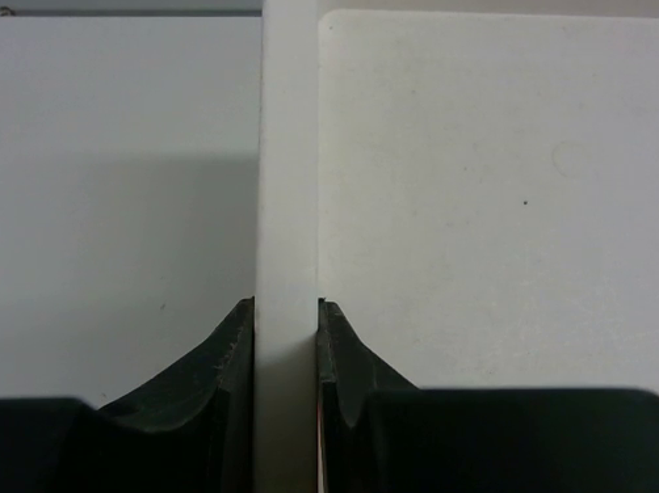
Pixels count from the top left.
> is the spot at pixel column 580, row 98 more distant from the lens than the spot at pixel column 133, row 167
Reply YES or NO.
NO
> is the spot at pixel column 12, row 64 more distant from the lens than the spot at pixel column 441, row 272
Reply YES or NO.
YES
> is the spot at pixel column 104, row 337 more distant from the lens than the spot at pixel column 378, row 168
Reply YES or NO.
YES
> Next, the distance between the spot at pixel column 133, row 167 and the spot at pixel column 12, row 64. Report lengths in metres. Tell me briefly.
That's roughly 0.136 m.
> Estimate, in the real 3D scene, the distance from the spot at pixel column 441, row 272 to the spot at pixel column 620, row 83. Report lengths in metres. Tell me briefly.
Around 0.089 m.
